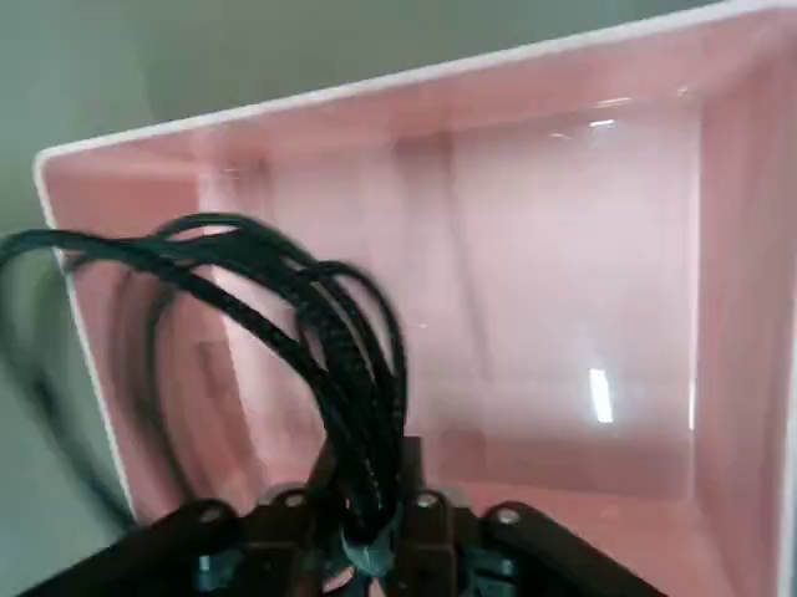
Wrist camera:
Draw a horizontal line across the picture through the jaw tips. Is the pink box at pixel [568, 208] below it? No
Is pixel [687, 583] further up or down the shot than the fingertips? Down
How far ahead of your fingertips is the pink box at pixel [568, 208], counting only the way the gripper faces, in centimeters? 11.4 centimeters
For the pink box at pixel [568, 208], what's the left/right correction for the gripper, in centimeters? Right by 9.6 centimeters
